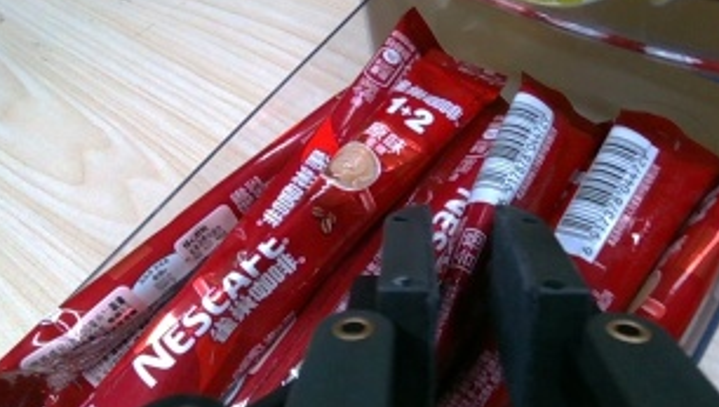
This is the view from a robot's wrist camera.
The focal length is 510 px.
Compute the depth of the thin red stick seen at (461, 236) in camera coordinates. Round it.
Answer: 0.09 m
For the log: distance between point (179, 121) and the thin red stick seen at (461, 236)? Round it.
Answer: 0.21 m
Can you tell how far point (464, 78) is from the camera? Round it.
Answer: 0.14 m
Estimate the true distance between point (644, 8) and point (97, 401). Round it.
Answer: 0.13 m
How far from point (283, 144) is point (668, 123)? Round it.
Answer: 0.10 m
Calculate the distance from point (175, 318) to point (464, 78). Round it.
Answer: 0.10 m
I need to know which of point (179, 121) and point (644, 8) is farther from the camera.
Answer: Point (179, 121)
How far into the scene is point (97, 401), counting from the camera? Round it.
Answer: 0.11 m
